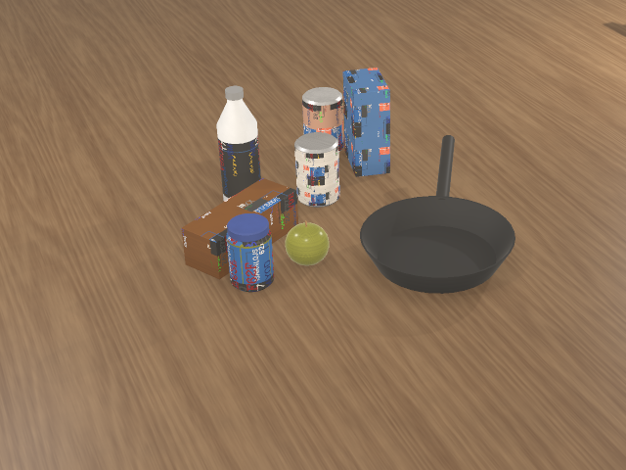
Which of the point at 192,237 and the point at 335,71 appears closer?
the point at 192,237

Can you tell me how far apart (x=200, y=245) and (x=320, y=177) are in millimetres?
265

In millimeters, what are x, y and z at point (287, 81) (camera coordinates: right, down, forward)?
(-55, -325, 2330)

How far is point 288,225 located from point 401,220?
0.610ft

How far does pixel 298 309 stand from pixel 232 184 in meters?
0.332

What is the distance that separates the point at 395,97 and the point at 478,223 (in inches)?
21.55

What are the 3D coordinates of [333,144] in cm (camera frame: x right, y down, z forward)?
(3.4, -15.1, 183.2)

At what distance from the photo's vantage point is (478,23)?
257.7 cm

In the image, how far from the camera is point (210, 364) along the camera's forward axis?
1.519 m

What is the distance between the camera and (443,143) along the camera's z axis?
6.263 ft

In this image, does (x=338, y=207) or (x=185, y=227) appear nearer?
(x=185, y=227)

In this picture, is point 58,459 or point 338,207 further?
point 338,207

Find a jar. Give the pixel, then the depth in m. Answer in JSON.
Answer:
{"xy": [249, 253], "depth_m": 1.621}

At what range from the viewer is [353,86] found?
74.78 inches

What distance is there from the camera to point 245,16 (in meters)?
2.674

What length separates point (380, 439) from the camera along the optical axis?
137.8 cm

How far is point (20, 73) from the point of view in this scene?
7.943 ft

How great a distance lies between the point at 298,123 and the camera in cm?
215.4
